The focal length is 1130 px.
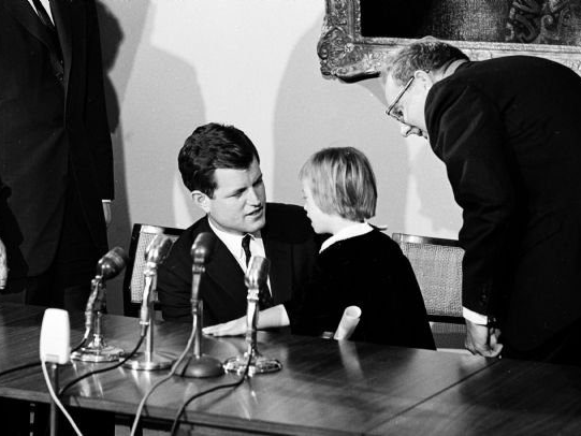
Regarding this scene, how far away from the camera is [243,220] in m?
3.55

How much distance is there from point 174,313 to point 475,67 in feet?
4.10

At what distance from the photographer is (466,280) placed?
117 inches

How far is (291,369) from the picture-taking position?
2.71 metres

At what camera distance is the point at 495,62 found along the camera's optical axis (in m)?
3.00

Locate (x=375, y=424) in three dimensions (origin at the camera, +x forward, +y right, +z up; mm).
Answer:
(2225, 167, -407)

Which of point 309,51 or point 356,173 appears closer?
point 356,173

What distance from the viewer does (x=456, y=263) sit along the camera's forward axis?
403 centimetres

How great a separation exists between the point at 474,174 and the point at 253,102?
6.93 ft

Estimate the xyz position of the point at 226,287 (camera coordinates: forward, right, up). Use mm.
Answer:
(3551, -203, -218)

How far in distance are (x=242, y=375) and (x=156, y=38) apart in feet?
8.71

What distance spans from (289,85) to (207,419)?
263 centimetres

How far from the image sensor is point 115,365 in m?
2.68

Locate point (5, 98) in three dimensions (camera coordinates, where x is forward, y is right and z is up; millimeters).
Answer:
(3901, -983, 414)

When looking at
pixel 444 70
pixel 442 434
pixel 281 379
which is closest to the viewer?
pixel 442 434

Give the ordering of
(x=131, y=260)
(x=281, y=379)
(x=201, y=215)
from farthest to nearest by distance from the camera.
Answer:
(x=201, y=215) → (x=131, y=260) → (x=281, y=379)

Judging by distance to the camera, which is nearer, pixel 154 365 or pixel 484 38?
pixel 154 365

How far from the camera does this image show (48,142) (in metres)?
4.00

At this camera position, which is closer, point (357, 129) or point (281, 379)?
point (281, 379)

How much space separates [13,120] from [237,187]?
912 mm

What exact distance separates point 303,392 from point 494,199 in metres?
0.74

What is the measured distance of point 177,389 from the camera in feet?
8.23

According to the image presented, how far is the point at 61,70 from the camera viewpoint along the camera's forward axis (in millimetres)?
4082
